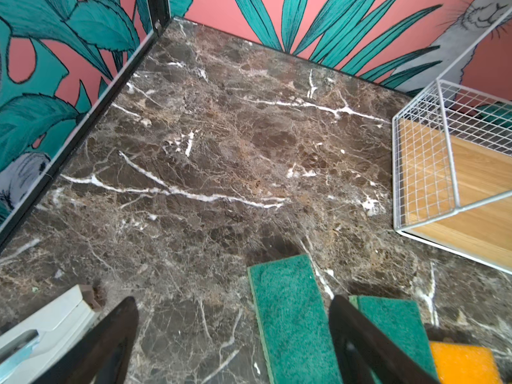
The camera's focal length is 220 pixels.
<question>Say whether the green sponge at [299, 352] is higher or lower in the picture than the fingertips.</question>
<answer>lower</answer>
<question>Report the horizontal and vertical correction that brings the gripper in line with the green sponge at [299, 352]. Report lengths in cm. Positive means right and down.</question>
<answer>(6.8, 14.4)</answer>
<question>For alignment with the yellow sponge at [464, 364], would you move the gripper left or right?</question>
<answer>right</answer>
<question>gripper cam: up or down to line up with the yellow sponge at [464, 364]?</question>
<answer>down</answer>
